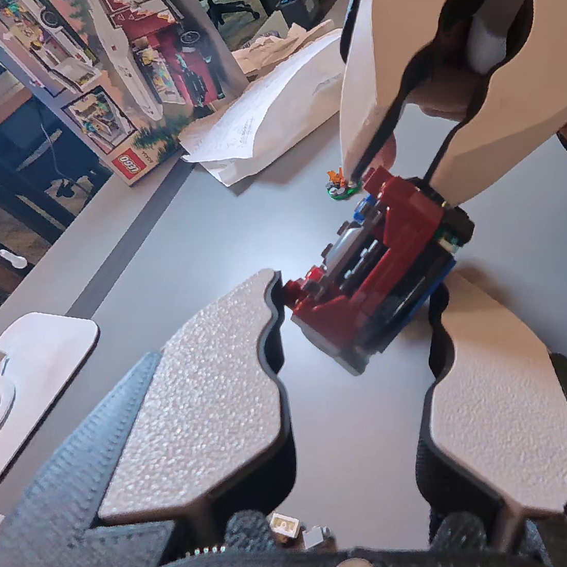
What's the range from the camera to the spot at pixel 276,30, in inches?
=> about 33.7 inches
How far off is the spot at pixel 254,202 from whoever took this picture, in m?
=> about 0.433 meters
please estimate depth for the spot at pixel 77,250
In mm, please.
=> about 574 millimeters
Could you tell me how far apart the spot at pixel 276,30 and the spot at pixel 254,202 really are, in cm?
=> about 59.3 centimeters
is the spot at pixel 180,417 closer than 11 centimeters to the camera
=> yes
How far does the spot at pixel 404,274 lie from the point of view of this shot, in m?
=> about 0.100 meters
